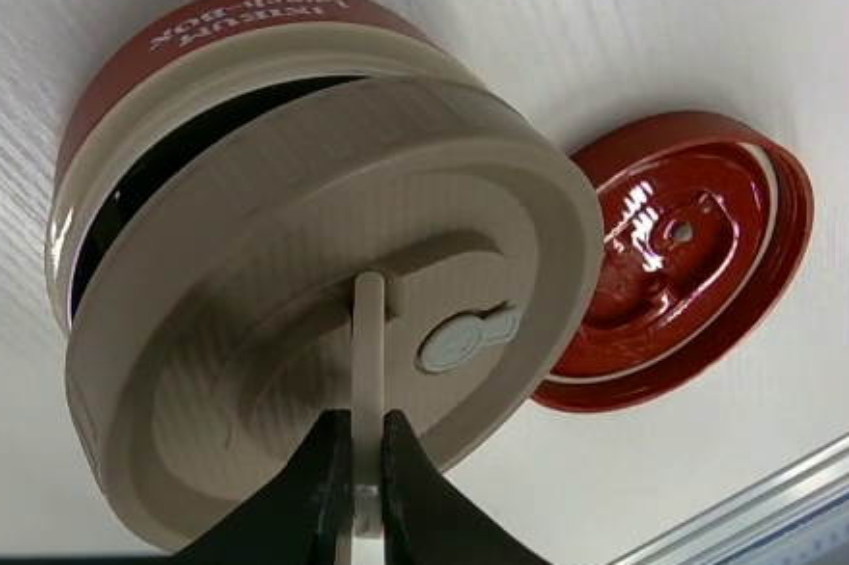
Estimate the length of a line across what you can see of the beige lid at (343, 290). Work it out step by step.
Actual size ≈ 11.0 cm
Edges: (68, 373), (598, 214)
Apparent size = √((598 - 68)² + (373 - 214)²) = 553 px
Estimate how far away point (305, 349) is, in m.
0.138
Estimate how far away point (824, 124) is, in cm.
25.4
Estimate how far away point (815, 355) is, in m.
0.347
